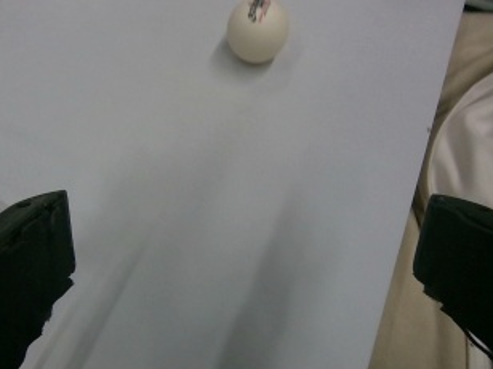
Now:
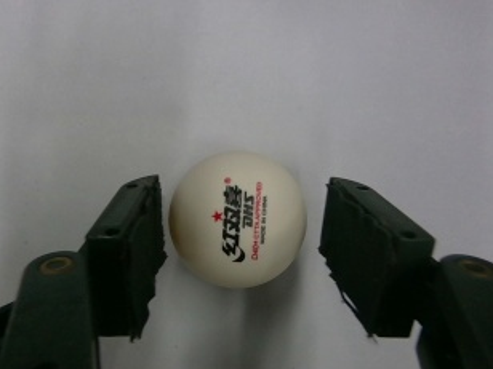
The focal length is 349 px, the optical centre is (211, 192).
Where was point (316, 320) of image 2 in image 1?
[282, 101]
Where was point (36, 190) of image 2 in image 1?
[169, 22]
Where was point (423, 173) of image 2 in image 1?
[358, 57]
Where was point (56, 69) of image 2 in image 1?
out of view
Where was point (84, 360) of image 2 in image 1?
on the gripper
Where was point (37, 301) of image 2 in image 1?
on the gripper
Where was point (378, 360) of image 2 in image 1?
[310, 126]
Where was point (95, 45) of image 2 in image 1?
out of view
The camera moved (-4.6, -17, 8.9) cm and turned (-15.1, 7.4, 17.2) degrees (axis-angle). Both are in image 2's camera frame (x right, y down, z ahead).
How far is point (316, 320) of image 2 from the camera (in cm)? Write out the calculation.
Same point in image 1: (282, 101)
Lens distortion: small
With the camera's turn undone = (282, 101) rotated by (15.1, -7.4, -17.2) degrees = (194, -16)
Disparity in y = -16 - 320 = -336 px
Pixels from centre = -16 - 192 = -208 px
Depth = (focal length * move down - pixels from centre * move ahead) / disparity = (349 * (-17) - (-208) * 8.9) / (-336) = (-5933 - (-1851.2)) / (-336) = -4081.8 / (-336) = 12.1 cm
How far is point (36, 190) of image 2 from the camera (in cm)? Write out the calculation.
Same point in image 1: (169, 22)
Lens distortion: small
With the camera's turn undone = (169, 22) rotated by (15.1, -7.4, -17.2) degrees = (34, -86)
Disparity in y = -86 - 190 = -276 px
Pixels from centre = -86 - 192 = -278 px
Depth = (focal length * move down - pixels from centre * move ahead) / disparity = (349 * (-17) - (-278) * 8.9) / (-276) = (-5933 - (-2474.2)) / (-276) = -3458.8 / (-276) = 12.5 cm
